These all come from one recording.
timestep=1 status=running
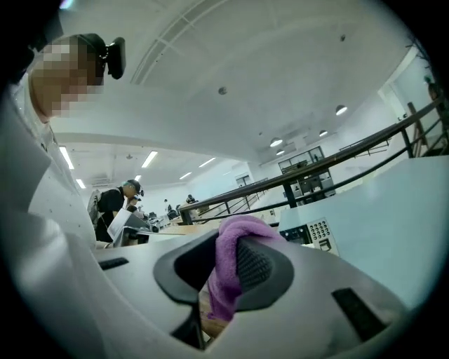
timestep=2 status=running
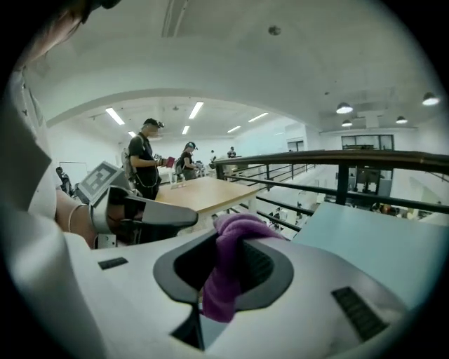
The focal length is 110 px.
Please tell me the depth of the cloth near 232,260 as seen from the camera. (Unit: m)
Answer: 0.09 m
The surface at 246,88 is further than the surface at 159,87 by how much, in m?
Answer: 0.63 m
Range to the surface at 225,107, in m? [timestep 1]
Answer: 2.87 m
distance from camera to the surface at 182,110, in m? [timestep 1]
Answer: 2.18 m
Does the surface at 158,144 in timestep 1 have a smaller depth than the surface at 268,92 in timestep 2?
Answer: Yes
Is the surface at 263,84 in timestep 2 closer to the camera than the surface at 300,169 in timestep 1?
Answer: No
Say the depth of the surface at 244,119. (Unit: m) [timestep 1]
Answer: 3.51 m
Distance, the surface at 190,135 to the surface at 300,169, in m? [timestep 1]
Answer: 2.28 m
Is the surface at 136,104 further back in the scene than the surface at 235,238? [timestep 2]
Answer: Yes
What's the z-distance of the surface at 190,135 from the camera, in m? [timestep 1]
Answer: 2.28 m
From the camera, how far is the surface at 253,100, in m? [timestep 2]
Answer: 1.94 m
